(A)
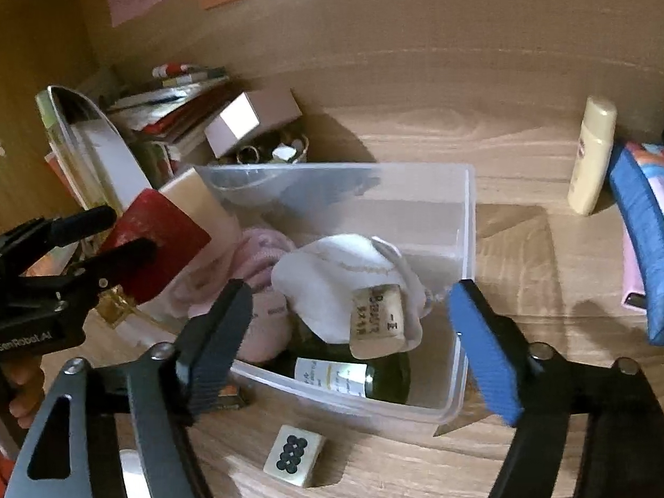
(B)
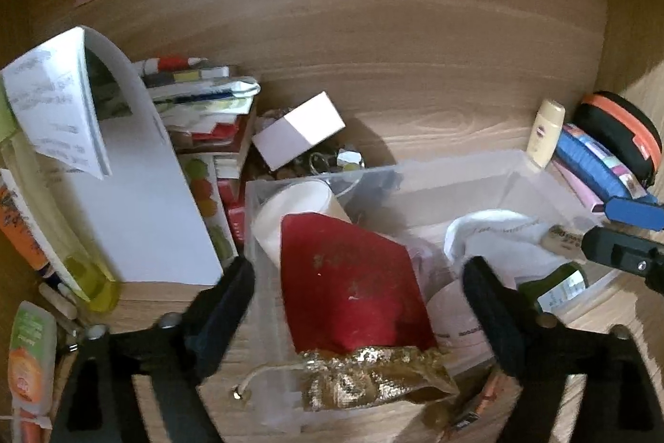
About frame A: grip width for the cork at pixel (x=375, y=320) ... 2.3 centimetres
